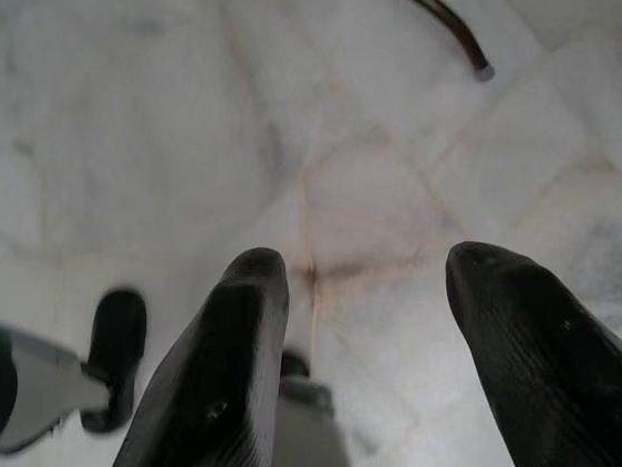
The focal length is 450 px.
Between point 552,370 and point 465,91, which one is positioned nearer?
point 552,370

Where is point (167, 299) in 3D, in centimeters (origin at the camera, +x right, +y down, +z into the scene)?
(-21.1, 9.7, 66.9)

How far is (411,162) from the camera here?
2.289 feet

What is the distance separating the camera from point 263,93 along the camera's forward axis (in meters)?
0.70

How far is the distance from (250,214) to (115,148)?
0.748 ft

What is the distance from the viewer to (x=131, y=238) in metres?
0.68

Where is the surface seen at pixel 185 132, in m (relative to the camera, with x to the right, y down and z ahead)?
(-0.192, -0.155, 0.693)

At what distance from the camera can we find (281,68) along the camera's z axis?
0.71 m

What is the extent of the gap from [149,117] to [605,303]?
0.75 m

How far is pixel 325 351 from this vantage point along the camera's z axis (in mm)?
663

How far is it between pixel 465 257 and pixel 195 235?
62.0 cm

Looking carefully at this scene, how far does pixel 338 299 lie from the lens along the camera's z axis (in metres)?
0.67

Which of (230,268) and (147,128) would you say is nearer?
(230,268)

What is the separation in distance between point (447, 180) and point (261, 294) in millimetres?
665

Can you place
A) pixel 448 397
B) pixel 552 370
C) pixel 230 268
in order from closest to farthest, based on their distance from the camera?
pixel 552 370
pixel 230 268
pixel 448 397

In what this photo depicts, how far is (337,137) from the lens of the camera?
2.295 feet

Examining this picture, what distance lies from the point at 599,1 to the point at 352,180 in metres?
0.62

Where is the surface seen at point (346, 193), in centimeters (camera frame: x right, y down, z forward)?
(5.5, -6.1, 69.0)

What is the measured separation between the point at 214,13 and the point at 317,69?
0.612ft

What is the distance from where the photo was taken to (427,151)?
27.59 inches

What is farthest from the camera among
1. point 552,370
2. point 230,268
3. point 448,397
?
point 448,397

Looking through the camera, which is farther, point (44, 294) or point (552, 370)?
point (44, 294)

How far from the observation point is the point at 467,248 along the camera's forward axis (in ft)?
0.32
